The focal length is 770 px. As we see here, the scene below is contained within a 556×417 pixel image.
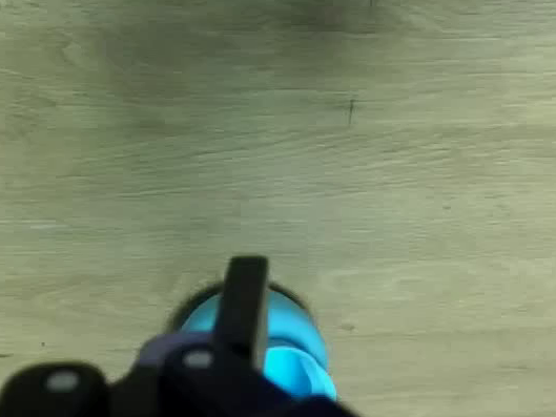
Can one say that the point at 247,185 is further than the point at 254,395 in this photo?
Yes

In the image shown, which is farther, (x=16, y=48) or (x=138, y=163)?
(x=138, y=163)

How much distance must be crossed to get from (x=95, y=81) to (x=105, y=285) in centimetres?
13.6

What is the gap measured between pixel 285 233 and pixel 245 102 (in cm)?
9.4

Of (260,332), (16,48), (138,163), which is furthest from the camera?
(138,163)

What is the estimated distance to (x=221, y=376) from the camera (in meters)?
0.12

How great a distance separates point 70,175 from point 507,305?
1.000ft

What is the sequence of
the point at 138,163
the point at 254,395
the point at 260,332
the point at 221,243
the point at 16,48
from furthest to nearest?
the point at 221,243, the point at 138,163, the point at 16,48, the point at 260,332, the point at 254,395

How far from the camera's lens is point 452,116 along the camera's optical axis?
44.0cm

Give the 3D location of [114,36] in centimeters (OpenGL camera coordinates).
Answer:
(-8.1, 8.6, -38.9)

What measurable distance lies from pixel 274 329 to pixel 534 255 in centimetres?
18.4

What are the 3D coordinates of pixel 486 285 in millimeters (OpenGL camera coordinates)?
(142, -52, -520)

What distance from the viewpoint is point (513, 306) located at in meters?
0.54

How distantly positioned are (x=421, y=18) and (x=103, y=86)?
0.17 m

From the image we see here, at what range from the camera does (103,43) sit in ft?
1.28

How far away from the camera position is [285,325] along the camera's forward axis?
475 millimetres

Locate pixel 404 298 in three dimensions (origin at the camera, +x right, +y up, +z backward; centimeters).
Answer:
(8.5, -6.1, -51.7)

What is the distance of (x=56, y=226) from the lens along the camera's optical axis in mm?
449

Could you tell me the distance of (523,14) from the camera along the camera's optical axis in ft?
1.34

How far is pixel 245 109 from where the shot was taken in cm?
42.1

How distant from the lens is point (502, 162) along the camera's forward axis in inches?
18.24

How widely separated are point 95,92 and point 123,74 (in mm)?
18

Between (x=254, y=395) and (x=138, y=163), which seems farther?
(x=138, y=163)
